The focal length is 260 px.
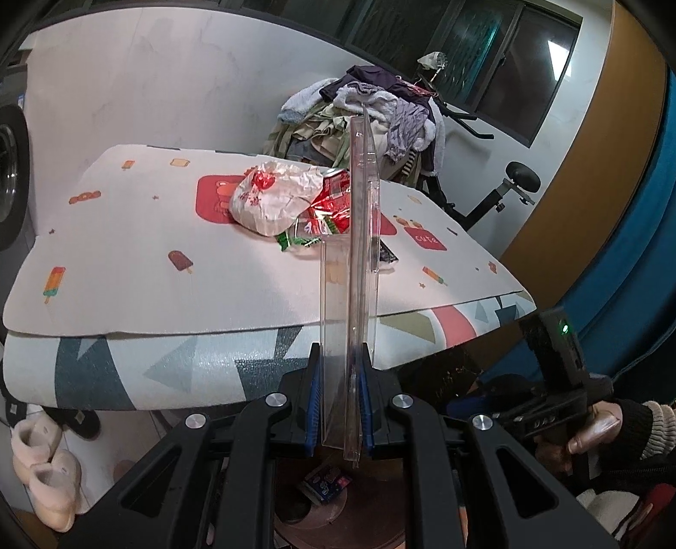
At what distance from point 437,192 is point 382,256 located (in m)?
1.064

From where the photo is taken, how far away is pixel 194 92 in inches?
31.89

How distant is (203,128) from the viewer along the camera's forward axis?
0.960 m

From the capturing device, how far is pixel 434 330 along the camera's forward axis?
1.107ft

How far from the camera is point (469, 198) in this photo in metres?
1.467

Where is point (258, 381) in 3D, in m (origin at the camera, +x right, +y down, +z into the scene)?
(-0.068, 0.091, 0.205)

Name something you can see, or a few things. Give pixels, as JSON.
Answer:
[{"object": "clear plastic blister package", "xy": [352, 271]}]

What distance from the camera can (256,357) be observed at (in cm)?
21.8

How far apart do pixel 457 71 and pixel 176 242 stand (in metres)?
2.261

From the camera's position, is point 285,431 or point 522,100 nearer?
point 285,431

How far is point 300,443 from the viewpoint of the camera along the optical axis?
64mm

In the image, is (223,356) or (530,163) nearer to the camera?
(223,356)

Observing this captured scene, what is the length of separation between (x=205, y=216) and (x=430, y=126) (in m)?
1.003

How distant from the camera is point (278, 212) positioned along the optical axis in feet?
1.097

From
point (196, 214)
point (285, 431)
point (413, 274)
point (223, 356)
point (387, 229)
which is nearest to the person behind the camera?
point (285, 431)

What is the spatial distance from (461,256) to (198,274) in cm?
53.5

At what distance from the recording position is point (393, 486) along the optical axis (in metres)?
0.351

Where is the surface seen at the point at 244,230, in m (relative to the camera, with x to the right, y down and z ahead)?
(-0.129, -0.061, 0.345)
